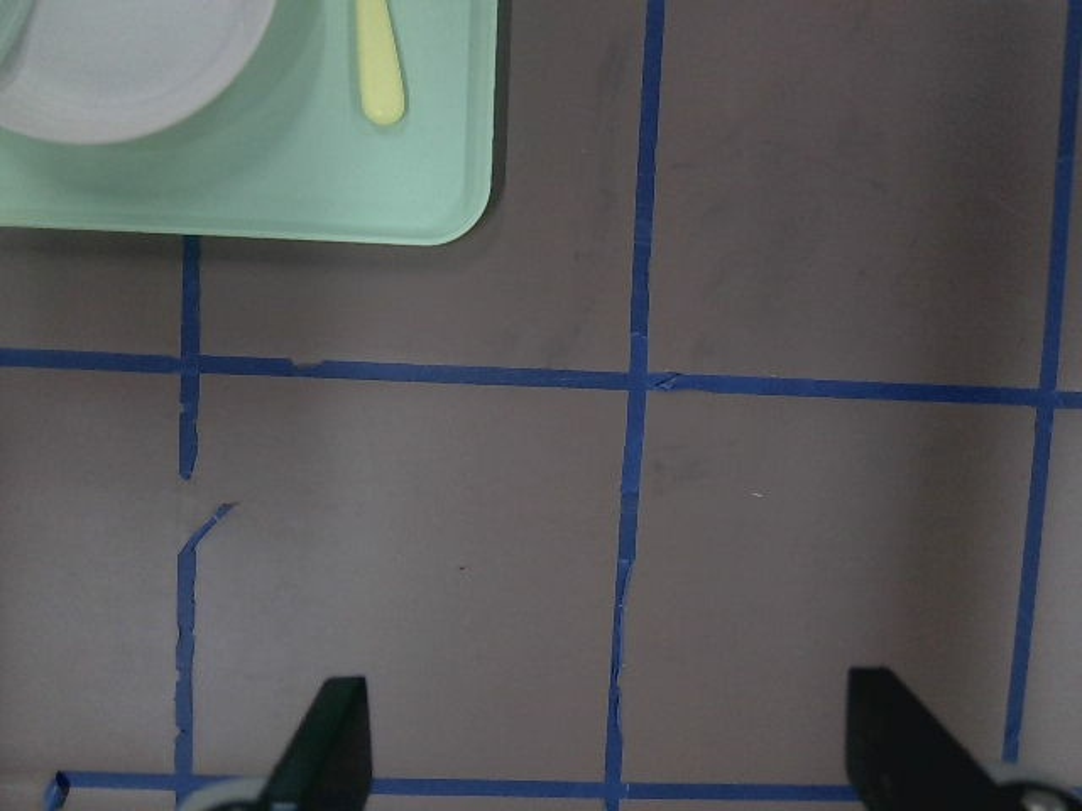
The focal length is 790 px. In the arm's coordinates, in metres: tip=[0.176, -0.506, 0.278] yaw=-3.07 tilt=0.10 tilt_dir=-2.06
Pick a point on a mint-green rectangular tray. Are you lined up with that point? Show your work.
Mint-green rectangular tray: pixel (283, 159)
Spot straight below the gripper: (544, 505)
Error right in the picture ≈ -0.133 m
Error up in the picture ≈ 0.188 m
Picture right, in the arm's axes = (cos(yaw), sin(yaw)) = (cos(-3.07), sin(-3.07)) = (-0.997, -0.072)
Picture up, in the arm's axes = (-sin(yaw), cos(yaw)) = (0.072, -0.997)
Move = error right × picture right + error up × picture up = -0.133 × (-0.997, -0.072) + 0.188 × (0.072, -0.997) = (0.146, -0.178) m
New position = tip + move = (0.176, -0.506) + (0.146, -0.178) = (0.322, -0.684) m
Distance to move = √(0.146² + (-0.178)²) = 0.230 m
Lined up (within 0.02 m)? 0.230 ≥ 0.02, so no
